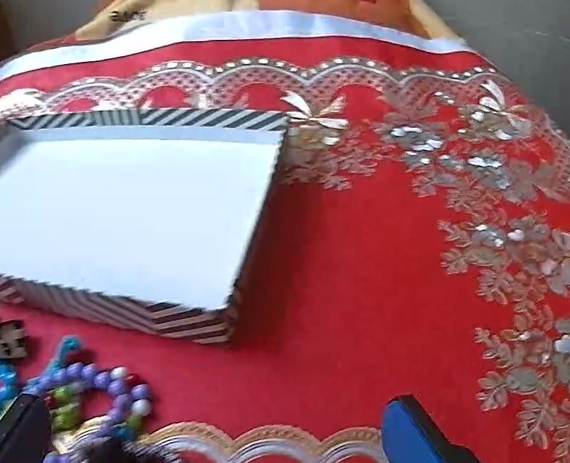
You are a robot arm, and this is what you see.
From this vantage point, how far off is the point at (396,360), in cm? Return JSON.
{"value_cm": 24.4}
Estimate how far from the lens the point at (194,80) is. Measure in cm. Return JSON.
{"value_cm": 47.6}
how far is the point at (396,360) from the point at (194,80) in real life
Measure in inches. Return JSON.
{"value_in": 14.9}
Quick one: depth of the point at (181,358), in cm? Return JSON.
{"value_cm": 24.5}
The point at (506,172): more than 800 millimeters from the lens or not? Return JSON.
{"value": false}
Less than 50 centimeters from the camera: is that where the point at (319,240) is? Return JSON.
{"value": true}
